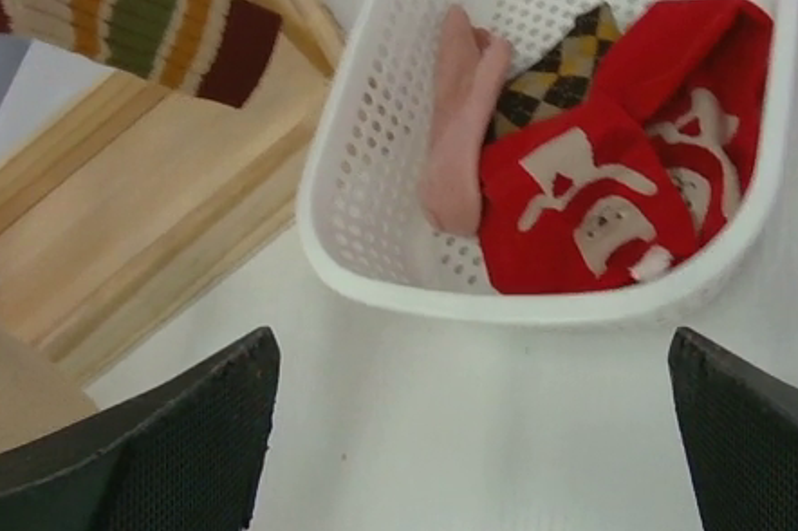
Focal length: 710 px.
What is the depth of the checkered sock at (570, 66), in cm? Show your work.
True size: about 10.2 cm
Edges: (489, 143), (616, 23)
Apparent size = sqrt((616 - 489)^2 + (143 - 23)^2) = 175 px
Depth = focal length * true size / apparent size = 710 * 10.2 / 175 = 41.4 cm
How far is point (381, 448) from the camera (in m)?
0.387
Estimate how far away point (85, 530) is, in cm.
7.7
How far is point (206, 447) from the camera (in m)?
0.110
